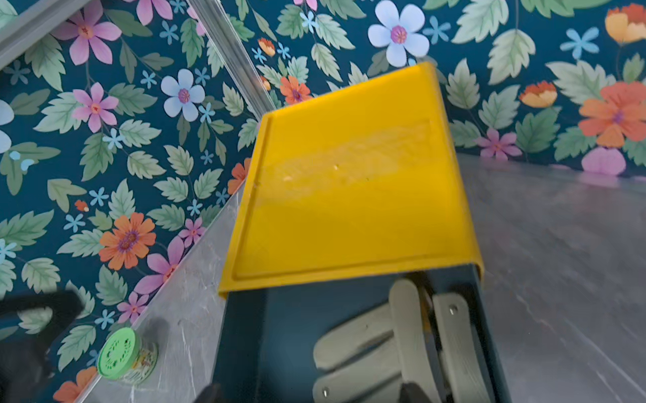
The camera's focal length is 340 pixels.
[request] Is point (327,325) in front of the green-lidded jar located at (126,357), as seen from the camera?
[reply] Yes
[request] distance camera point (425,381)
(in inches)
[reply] 8.8 in
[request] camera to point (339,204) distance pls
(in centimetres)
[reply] 26.6 cm
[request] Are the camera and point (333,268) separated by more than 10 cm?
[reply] Yes
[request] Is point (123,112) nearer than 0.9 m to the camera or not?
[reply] Yes
